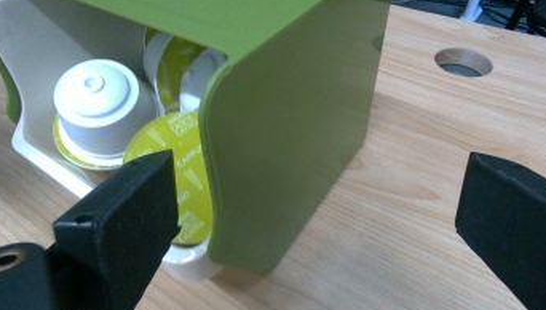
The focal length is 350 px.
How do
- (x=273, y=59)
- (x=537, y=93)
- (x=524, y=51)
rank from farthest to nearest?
(x=524, y=51) > (x=537, y=93) > (x=273, y=59)

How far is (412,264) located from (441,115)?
0.429ft

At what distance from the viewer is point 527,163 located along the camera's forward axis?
22.5 centimetres

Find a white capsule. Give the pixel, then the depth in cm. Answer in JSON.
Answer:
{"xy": [94, 103], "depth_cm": 15.5}

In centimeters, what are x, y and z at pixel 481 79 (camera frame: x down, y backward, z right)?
(-6.5, -29.2, 18.0)

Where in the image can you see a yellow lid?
[179,179]

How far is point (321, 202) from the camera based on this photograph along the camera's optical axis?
21.3 centimetres

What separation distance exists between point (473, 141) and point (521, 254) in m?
0.192

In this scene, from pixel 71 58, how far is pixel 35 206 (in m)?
0.102

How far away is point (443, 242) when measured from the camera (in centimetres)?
19.0

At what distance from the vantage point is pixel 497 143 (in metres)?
0.239

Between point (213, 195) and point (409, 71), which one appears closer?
point (213, 195)

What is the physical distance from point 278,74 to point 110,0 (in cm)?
6.4

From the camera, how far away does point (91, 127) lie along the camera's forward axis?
0.510 ft

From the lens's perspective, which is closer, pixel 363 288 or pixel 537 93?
pixel 363 288

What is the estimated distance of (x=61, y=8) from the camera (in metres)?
0.168

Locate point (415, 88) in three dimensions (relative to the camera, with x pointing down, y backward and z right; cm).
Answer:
(-5.6, -28.7, 12.0)

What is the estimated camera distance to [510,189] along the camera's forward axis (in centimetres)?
7.6

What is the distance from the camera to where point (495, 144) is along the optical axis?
0.782 ft

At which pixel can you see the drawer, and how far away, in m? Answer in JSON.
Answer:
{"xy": [32, 151], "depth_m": 0.166}
